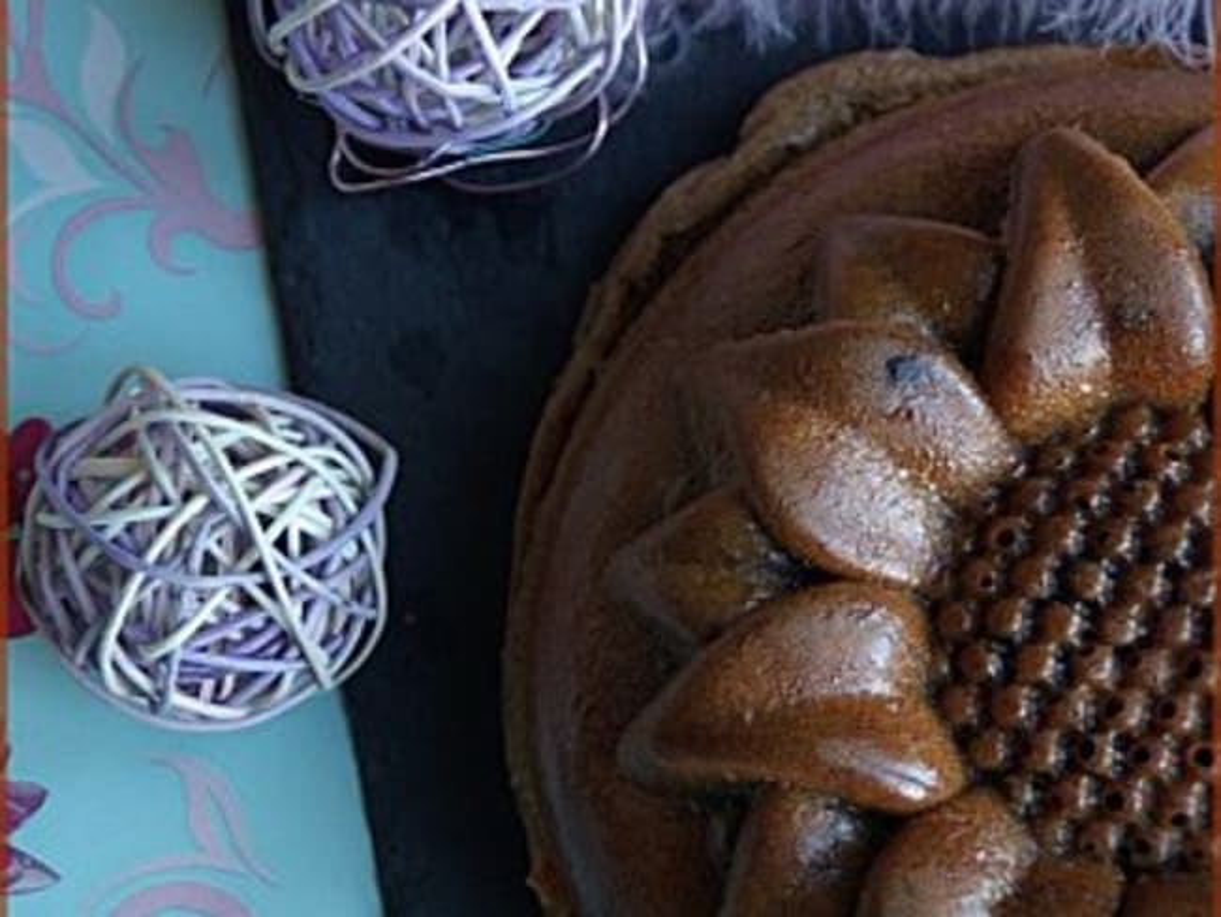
- width of the purple string ball located at <207, 549>: 72 mm
- width (the flower petal located at <808, 705>): 37 mm
